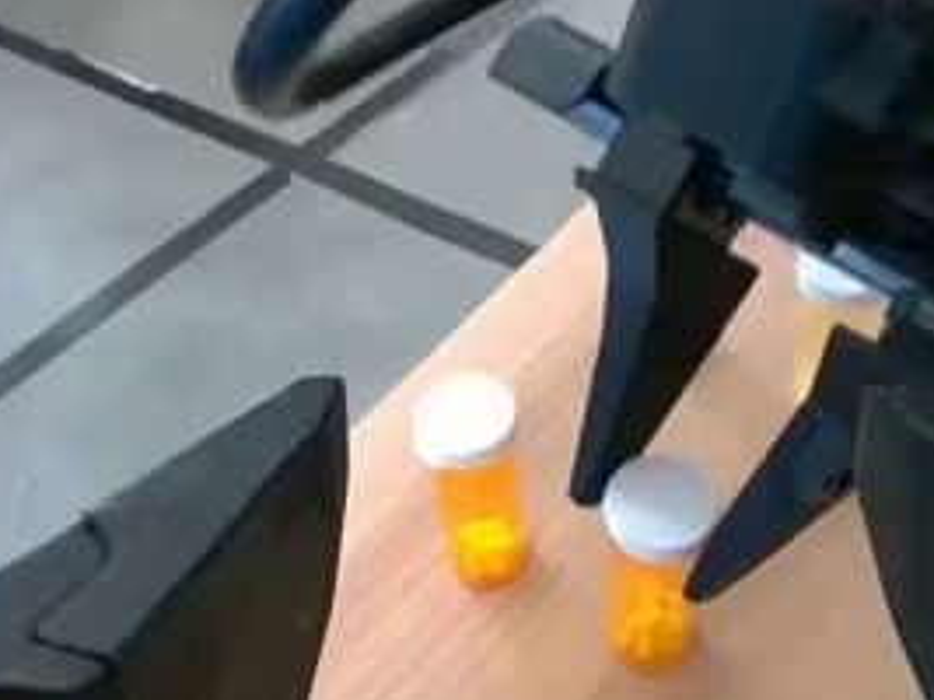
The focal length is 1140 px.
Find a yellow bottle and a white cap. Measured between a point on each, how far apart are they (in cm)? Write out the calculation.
Yellow bottle: at (463, 411), depth: about 29.1 cm
White cap: at (659, 509), depth: about 26.1 cm
Difference across the image: about 5.0 cm
Depth difference = 29.1 - 26.1 = 3.0 cm
Distance = sqrt(difference across the image^2 + depth difference^2) = sqrt(5.0^2 + 3.0^2) = 5.8 cm
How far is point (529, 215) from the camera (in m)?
2.091
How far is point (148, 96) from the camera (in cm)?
254.8
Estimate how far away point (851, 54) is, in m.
0.205
